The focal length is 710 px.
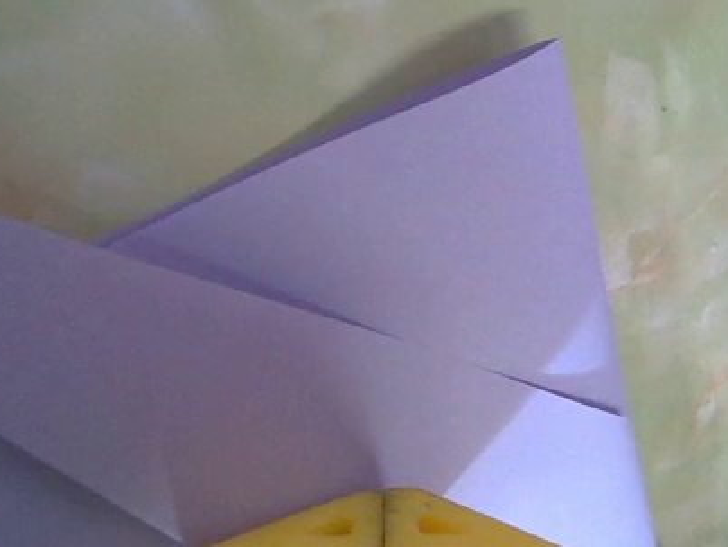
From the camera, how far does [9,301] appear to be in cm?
6.5

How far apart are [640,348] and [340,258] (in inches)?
2.63

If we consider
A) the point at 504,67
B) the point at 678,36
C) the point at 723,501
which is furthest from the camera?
the point at 723,501

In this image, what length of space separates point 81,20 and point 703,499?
143 millimetres

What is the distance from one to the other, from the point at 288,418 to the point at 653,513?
0.087 metres

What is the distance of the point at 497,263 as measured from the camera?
0.316 feet

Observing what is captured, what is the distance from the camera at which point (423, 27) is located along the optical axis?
0.087 m

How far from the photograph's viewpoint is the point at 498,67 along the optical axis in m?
0.093

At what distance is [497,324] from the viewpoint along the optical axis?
9.8cm

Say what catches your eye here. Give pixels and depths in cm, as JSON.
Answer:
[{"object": "paper", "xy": [394, 295], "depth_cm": 8.9}]

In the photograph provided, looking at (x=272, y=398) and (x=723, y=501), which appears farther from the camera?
(x=723, y=501)

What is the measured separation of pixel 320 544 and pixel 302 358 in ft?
0.067

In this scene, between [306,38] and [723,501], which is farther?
[723,501]

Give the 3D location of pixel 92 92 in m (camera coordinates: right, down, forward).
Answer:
(-0.026, -0.017, 0.067)

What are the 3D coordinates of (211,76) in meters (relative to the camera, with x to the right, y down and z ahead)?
(-0.016, -0.021, 0.073)

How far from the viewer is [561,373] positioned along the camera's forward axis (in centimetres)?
10.6

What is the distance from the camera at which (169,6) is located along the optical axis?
0.070m

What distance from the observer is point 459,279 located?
0.307 feet
